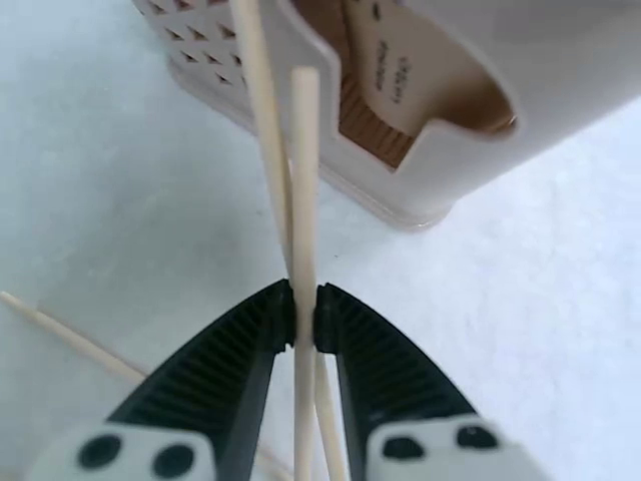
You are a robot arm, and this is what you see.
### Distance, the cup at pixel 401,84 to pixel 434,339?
12.3 cm

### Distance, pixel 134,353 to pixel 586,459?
19.1 cm

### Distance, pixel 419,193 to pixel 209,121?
10.6 cm

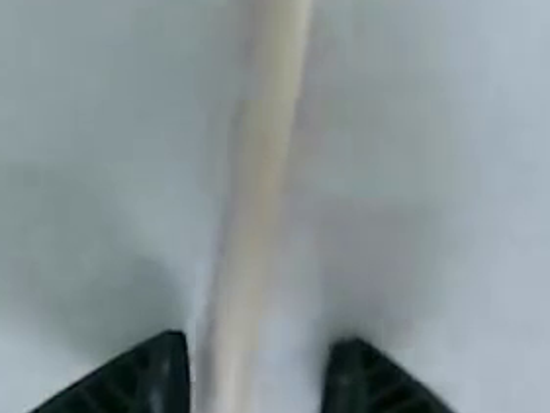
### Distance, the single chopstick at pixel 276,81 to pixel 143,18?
1.9 cm

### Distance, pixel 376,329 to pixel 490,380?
1.9 cm

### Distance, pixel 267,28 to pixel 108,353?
5.2 cm

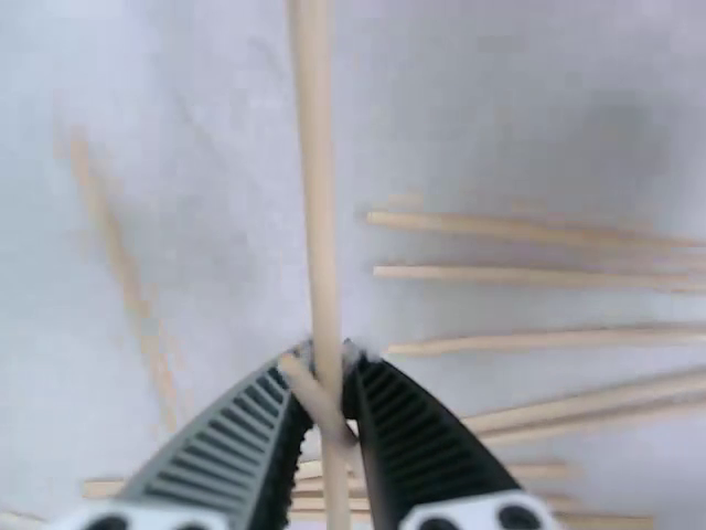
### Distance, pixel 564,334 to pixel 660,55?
8.1 cm

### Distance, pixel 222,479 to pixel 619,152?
12.1 cm

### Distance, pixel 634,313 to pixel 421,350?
6.5 cm

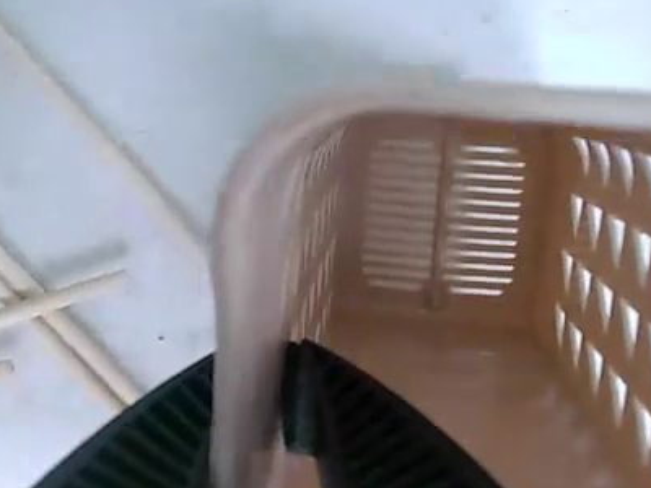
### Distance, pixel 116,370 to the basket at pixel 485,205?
12.8 cm

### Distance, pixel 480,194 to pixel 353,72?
5.7 cm

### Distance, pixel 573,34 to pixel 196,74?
13.5 cm

